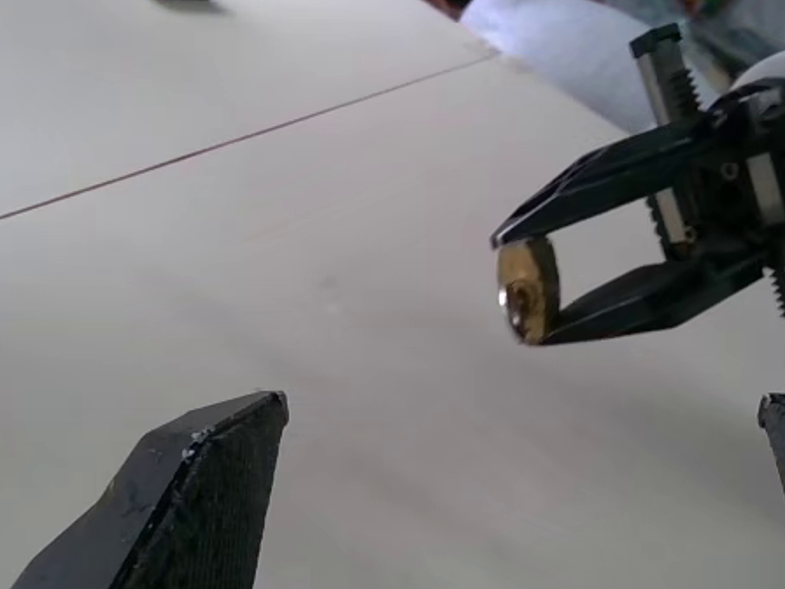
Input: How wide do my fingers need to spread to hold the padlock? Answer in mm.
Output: 15
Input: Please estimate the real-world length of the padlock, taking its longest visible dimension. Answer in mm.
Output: 26
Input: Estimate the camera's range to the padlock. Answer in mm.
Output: 168
